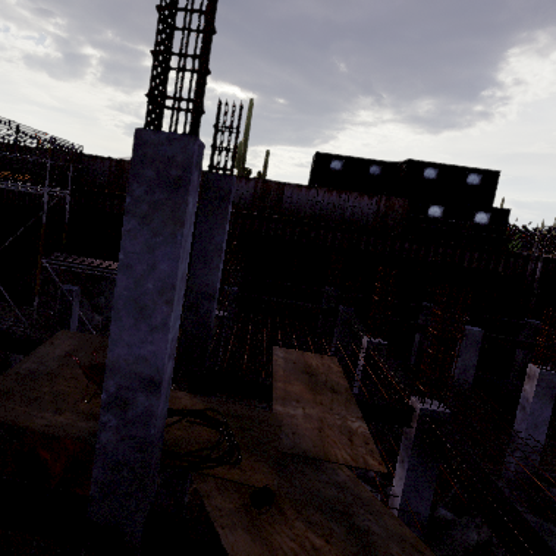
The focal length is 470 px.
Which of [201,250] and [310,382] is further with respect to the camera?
[310,382]

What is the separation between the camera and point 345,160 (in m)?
35.9

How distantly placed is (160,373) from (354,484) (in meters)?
3.61

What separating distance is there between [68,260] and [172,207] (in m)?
9.74

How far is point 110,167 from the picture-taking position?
3055 cm

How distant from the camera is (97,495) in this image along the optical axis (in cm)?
479

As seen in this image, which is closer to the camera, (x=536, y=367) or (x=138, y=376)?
(x=138, y=376)

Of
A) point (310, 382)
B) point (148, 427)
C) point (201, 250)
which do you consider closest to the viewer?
point (148, 427)

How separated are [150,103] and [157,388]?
2.81 m

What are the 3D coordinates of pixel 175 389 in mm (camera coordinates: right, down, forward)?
(-1983, 2098, 8747)

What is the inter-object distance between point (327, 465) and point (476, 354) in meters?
15.0

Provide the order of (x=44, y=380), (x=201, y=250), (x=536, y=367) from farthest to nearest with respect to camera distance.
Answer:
(x=536, y=367) > (x=201, y=250) > (x=44, y=380)

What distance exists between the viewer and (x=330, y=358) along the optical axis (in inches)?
497

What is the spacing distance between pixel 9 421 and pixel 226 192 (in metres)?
5.57

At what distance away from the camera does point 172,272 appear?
4.49 meters

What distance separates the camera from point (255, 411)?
8320 millimetres

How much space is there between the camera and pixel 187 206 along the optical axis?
4405 millimetres

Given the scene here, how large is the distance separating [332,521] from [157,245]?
394 centimetres

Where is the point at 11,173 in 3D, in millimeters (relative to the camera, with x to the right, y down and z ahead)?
(-12846, -5014, 20786)

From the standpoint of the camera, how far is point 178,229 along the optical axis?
443 centimetres

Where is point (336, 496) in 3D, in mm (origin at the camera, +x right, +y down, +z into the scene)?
(712, 2845, 6402)

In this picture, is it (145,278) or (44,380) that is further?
(44,380)

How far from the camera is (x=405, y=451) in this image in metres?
10.4
